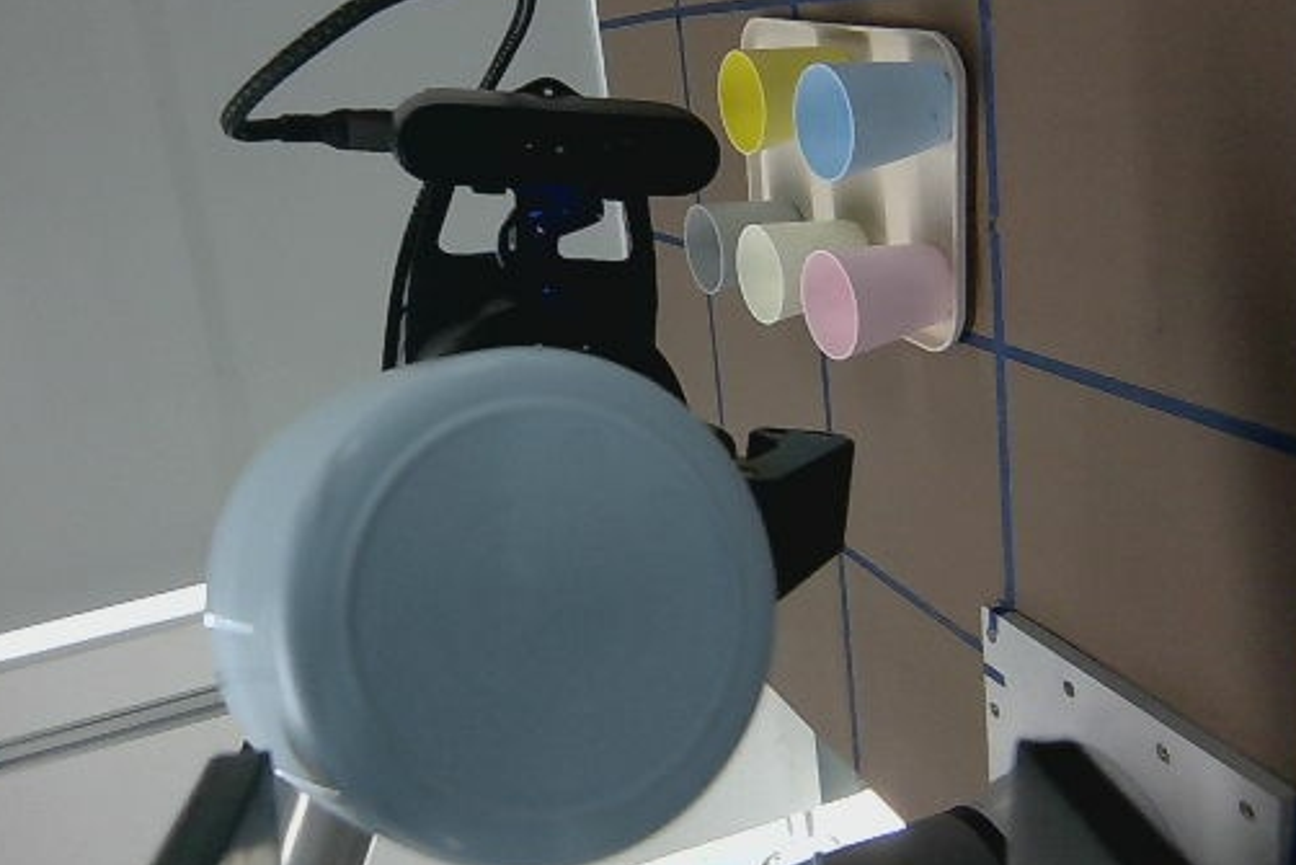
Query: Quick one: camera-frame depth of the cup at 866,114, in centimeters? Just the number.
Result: 74.4
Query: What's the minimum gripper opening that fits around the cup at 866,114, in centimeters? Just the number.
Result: 6.5
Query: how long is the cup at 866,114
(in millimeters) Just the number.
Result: 100
